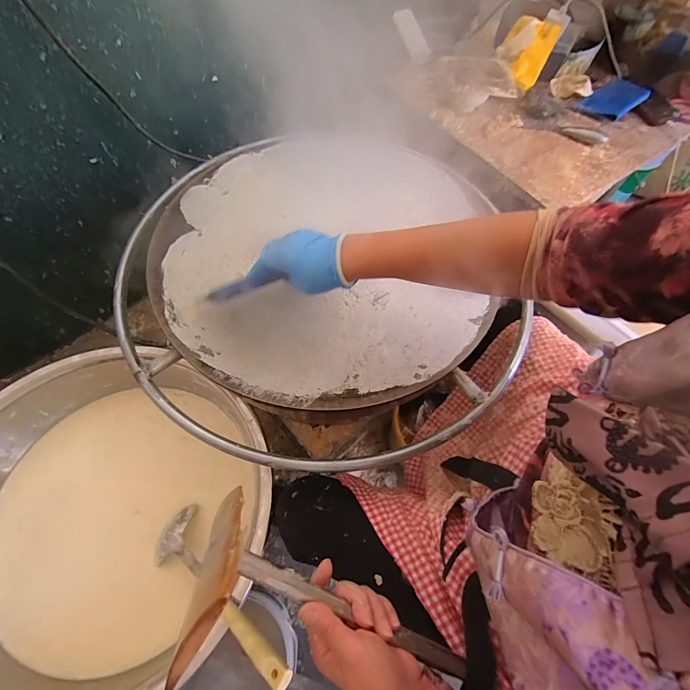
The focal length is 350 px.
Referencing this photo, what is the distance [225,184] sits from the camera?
646 mm

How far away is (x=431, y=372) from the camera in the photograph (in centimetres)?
48.7

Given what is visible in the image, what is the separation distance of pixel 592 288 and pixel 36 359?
1399 millimetres

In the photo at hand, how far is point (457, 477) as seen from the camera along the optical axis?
0.591 meters

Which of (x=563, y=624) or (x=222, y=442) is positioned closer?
(x=563, y=624)

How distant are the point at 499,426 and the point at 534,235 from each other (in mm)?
337

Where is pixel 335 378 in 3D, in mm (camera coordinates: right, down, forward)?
(-13, 46, 477)

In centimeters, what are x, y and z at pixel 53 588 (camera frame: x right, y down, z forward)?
(-45.5, 38.1, 54.2)

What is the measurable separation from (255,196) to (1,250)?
65.0cm

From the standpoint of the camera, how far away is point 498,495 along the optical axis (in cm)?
36.0

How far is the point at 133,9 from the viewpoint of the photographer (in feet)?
2.217

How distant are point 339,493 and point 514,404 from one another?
313mm

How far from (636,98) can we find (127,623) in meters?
1.479

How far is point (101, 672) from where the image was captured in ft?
1.702

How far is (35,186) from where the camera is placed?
2.526 feet

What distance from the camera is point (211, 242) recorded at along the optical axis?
1.922 feet

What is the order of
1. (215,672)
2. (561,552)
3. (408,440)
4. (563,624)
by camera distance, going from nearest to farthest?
(563,624)
(561,552)
(215,672)
(408,440)

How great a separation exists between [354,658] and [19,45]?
40.82 inches

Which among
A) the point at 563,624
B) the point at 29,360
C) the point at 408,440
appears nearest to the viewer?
the point at 563,624

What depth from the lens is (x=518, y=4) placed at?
3.049 ft

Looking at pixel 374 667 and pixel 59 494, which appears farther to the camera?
pixel 59 494

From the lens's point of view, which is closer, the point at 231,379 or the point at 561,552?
the point at 561,552

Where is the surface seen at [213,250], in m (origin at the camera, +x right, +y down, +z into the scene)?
(-0.220, -0.159, 0.581)
